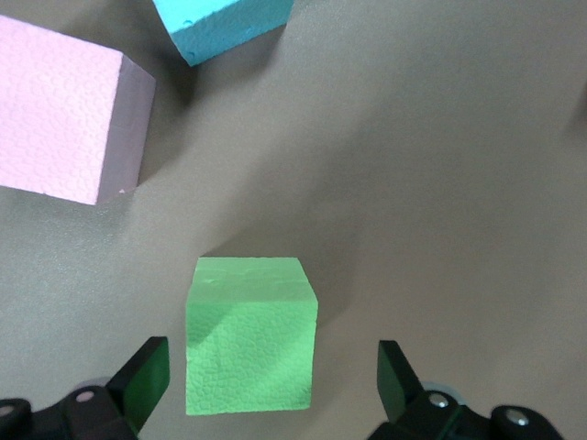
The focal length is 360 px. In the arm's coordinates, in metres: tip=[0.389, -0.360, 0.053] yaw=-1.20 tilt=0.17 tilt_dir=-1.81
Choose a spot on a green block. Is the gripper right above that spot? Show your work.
Green block: pixel (249, 335)
Where the gripper would land: (273, 358)
Gap right in the image ≈ -0.010 m
Gap up in the image ≈ 0.015 m
Image right, in the arm's axes = (cos(yaw), sin(yaw)) = (cos(-1.20), sin(-1.20)) = (0.362, -0.932)
Image up, in the arm's axes = (-sin(yaw), cos(yaw)) = (0.932, 0.362)
Move = gap right · image right + gap up · image up = -0.010 · (0.362, -0.932) + 0.015 · (0.932, 0.362) = (0.010, 0.015) m
Goal = tip + move = (0.389, -0.360) + (0.010, 0.015) = (0.399, -0.345) m
Length of the move = √(0.010² + 0.015²) = 0.018 m
Lined up (within 0.02 m)? 0.018 < 0.02, so yes
